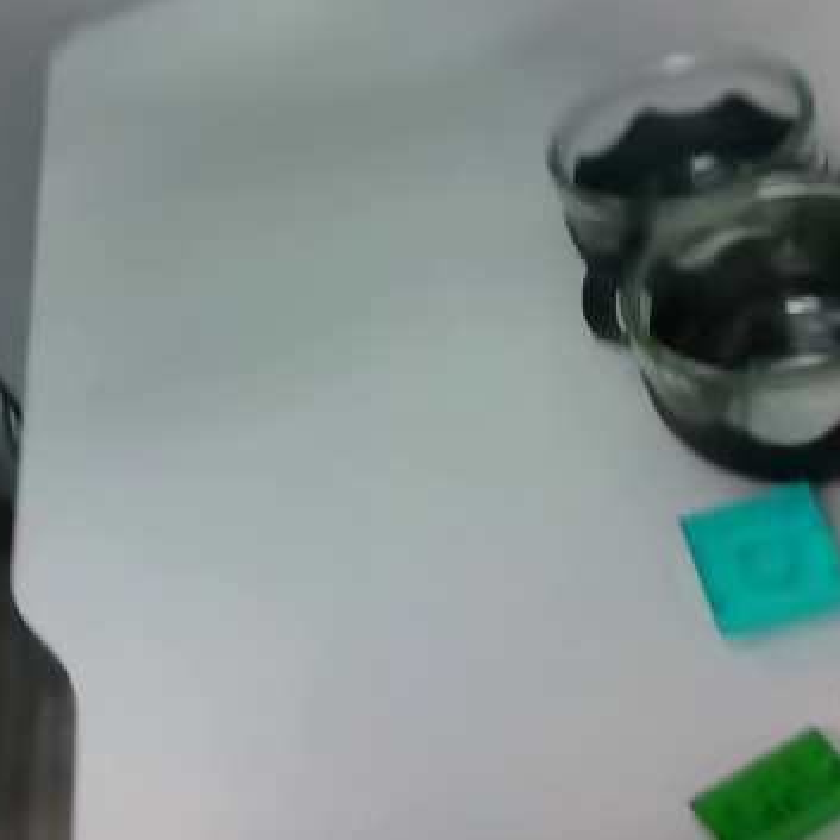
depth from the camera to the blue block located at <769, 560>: 348 mm
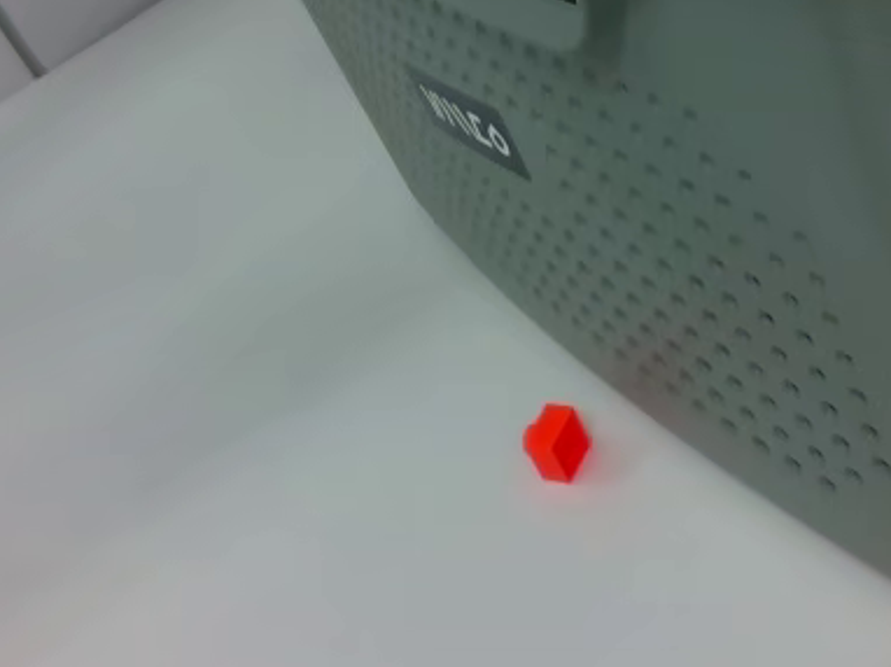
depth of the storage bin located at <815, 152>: 220 mm
